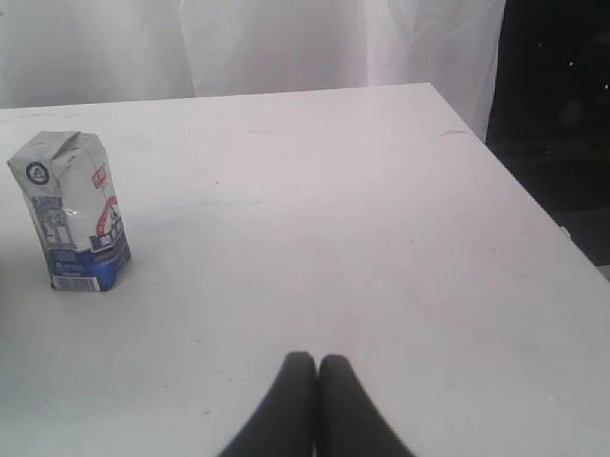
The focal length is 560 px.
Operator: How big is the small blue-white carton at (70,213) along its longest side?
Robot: Maybe 11.4 cm.
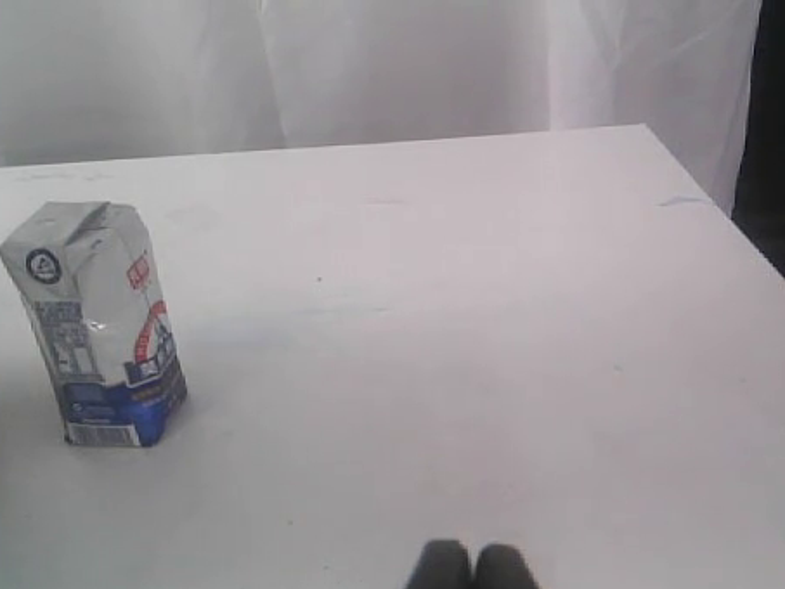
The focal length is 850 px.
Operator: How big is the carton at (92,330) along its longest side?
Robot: Maybe 11.3 cm.
